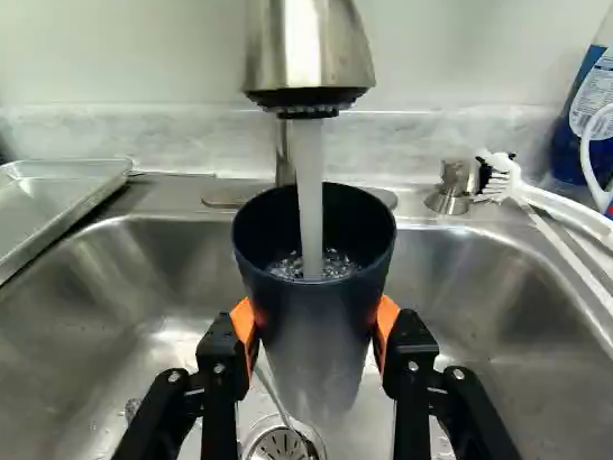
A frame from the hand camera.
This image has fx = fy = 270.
**Looking at this photo, is the faucet at [309, 39] farther from the camera than the metal knob at [451, 186]?
A) No
B) Yes**
A)

**Which is at less depth: the sink at [91, 268] or point [8, 336]?
A) point [8, 336]
B) the sink at [91, 268]**
A)

**I'm trying to figure out how much farther back the tray at [35, 202] is than point [291, 83]. Any idea?
A) 619 millimeters
B) 322 millimeters
C) 87 millimeters
D) 167 millimeters**
B)

**Which has the larger depth value, point [319, 405] or the white brush at [589, 228]?
A) the white brush at [589, 228]
B) point [319, 405]**
A)

**I need the actual distance from the white brush at [589, 228] to the metal knob at [451, 186], not the on-screen one.
A) 148 millimeters
B) 310 millimeters**
A)

**I want the one farther from the camera, point [229, 54] or point [598, 445].
A) point [598, 445]
B) point [229, 54]**
B)

